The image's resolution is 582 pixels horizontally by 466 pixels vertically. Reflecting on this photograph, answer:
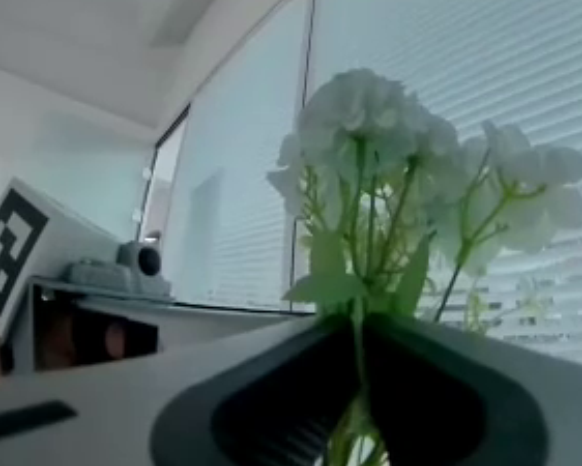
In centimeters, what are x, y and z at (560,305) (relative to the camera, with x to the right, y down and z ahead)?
(31.0, 10.5, 29.1)

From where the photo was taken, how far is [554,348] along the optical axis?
0.960 feet

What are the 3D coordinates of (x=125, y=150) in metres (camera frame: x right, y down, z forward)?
(-1.277, -0.572, 2.305)

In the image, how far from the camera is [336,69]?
0.70 meters

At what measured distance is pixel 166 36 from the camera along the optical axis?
246.2 cm

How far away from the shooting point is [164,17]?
2.26 metres

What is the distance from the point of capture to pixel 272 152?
866 mm

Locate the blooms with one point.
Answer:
(413, 154)

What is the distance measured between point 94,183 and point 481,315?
248.8 cm

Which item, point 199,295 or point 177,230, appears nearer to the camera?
point 199,295

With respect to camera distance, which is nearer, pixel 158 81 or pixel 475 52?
pixel 475 52

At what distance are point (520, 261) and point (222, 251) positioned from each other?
2.825ft

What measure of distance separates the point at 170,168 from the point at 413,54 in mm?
2020

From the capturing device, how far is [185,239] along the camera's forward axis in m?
1.35

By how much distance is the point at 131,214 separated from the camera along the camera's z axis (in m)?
2.29

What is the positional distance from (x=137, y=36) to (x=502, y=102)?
10.176 feet

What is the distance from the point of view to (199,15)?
7.452ft

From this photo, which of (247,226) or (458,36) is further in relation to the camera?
(247,226)
